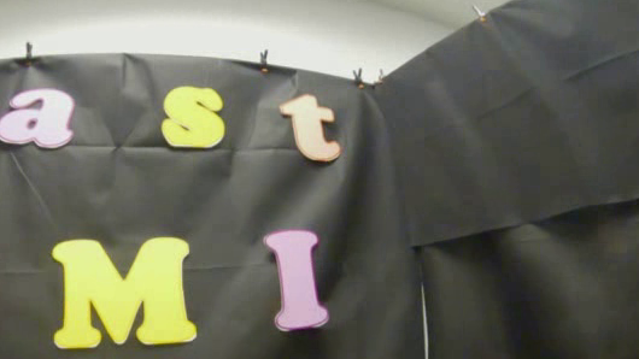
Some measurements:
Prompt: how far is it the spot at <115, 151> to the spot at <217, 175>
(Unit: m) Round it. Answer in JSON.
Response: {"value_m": 0.29}

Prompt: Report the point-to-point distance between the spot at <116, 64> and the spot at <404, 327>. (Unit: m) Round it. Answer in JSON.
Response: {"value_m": 1.26}

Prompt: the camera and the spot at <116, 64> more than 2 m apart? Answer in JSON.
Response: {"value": false}

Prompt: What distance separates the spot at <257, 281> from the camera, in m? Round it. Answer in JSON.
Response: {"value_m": 0.95}

